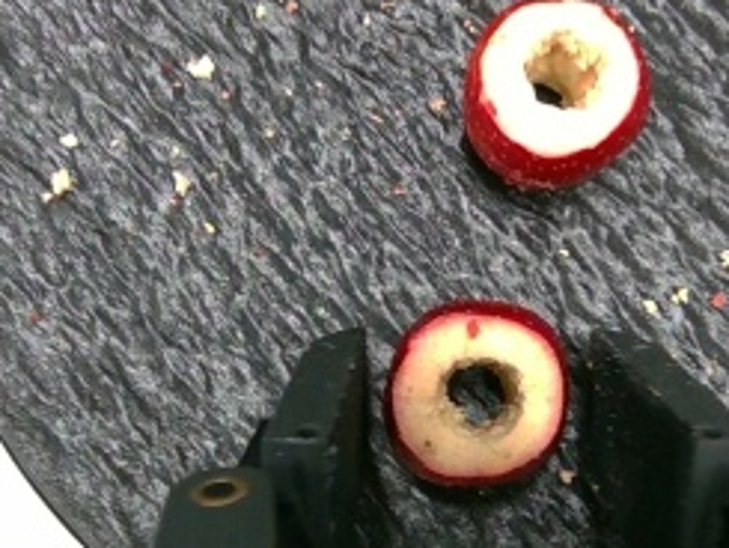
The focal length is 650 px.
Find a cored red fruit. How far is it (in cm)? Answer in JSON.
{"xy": [477, 382], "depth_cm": 11.5}
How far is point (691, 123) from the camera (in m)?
0.117
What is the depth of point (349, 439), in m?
0.078
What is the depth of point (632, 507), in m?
0.081
